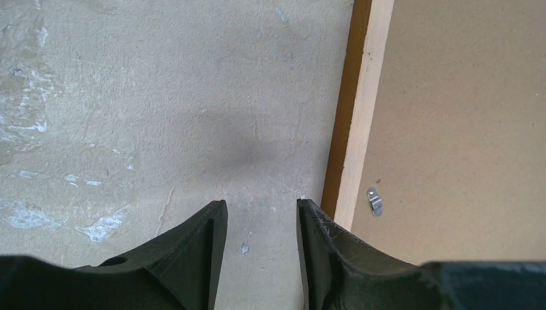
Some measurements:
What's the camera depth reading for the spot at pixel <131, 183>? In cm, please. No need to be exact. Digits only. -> 16
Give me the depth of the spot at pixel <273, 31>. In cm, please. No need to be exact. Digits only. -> 16
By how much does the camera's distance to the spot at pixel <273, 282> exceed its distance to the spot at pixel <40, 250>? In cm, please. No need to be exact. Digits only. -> 5
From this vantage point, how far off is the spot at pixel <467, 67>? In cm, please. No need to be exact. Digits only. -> 21
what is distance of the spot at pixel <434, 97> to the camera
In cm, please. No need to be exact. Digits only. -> 21
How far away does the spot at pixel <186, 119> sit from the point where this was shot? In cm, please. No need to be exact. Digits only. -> 16
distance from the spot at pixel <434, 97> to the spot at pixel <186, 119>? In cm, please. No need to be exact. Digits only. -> 18
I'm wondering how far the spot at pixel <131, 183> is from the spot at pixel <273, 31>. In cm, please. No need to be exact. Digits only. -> 12
